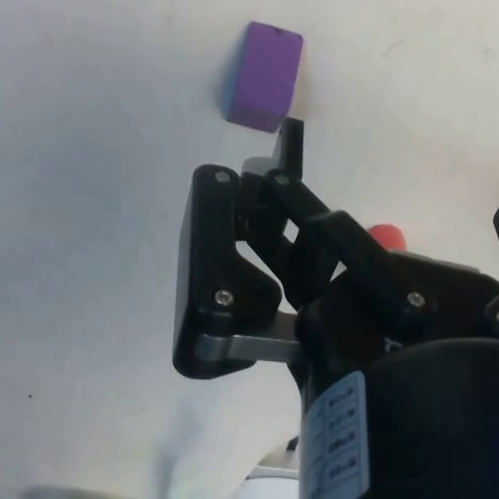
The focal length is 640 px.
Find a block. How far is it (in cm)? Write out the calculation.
Pixel: (262, 93)
Edge pixels: (254, 127), (278, 28)
Size in pixels = √((278 − 254)² + (127 − 28)²) = 102 px
True size ≈ 5.4 cm
Depth = focal length × true size ÷ size in pixels = 640 × 5.4 ÷ 102 = 33.9 cm
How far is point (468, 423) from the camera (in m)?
0.106
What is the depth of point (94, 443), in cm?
56.0
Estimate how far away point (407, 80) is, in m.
0.353
